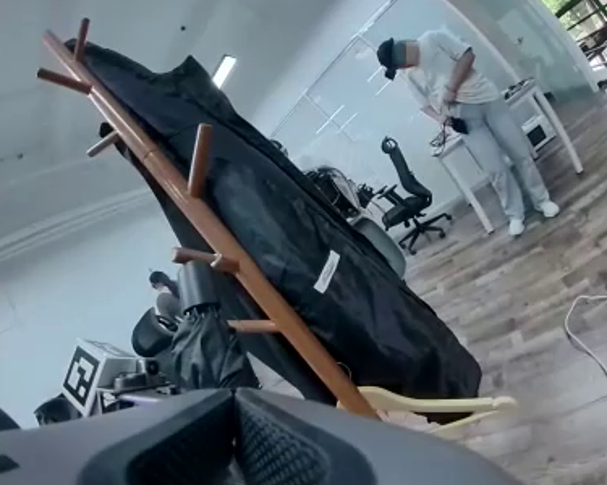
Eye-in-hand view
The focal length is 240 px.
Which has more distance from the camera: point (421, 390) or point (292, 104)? point (292, 104)
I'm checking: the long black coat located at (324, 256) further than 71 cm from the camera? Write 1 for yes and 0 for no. 0
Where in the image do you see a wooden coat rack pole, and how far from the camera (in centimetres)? (243, 256), 30.2 cm
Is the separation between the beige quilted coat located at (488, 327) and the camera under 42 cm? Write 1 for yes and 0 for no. not in view
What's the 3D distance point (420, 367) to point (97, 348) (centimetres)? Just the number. 40.2
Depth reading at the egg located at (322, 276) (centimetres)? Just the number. egg not found
